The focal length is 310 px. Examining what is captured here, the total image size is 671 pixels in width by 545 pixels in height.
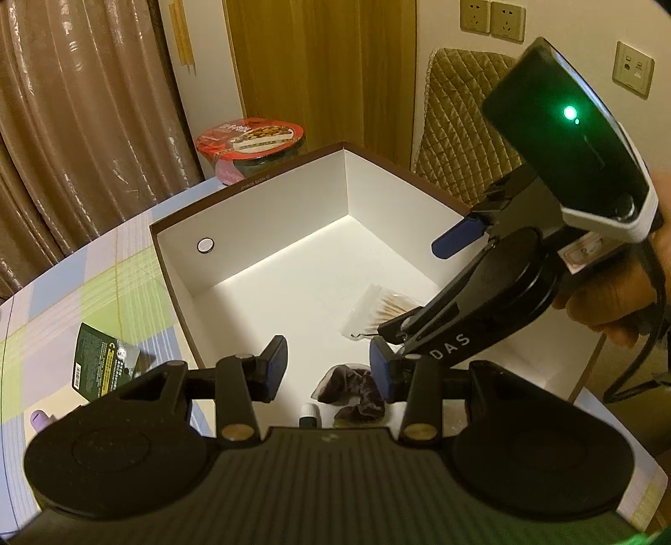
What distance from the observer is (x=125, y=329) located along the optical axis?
338 mm

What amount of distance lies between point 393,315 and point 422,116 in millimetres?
751

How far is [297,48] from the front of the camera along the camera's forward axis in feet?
1.738

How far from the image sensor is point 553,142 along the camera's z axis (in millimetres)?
66

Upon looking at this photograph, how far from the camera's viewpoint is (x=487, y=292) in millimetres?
114

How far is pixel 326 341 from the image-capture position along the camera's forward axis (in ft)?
1.030

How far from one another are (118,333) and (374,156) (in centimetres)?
39.1

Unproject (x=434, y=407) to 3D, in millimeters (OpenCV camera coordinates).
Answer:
(26, 35, 69)

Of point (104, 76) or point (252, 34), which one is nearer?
point (252, 34)

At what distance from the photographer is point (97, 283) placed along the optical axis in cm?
39.6

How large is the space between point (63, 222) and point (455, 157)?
1.610 m

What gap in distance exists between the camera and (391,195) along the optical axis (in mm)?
341

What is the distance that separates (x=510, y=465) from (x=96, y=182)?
1596 millimetres

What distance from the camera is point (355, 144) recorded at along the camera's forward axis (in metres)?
0.366

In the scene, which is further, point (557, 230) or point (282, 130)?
point (282, 130)

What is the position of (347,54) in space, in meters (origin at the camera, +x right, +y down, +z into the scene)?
(0.039, -0.492, 0.601)

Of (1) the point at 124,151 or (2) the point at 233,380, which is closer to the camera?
(2) the point at 233,380
